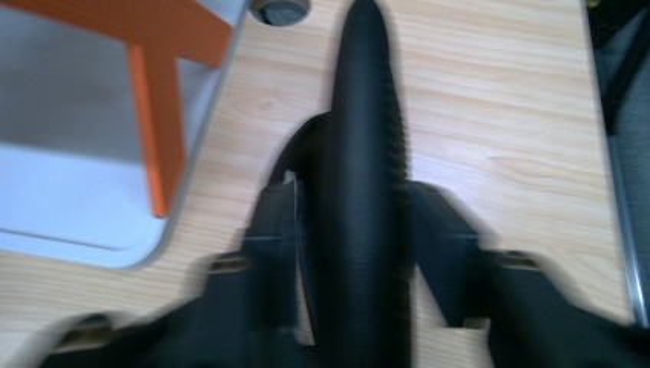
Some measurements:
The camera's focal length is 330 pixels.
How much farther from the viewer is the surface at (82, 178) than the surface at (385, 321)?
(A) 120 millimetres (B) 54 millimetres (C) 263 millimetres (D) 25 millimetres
A
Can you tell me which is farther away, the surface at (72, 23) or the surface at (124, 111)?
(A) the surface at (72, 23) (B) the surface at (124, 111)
B
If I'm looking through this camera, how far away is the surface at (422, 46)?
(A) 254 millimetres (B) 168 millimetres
A
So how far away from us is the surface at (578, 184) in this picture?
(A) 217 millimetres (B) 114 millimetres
A
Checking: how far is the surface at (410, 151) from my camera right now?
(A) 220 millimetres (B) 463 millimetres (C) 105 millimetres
A
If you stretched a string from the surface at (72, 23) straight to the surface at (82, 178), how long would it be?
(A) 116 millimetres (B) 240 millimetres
A
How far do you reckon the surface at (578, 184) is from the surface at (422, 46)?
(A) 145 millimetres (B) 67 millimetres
A
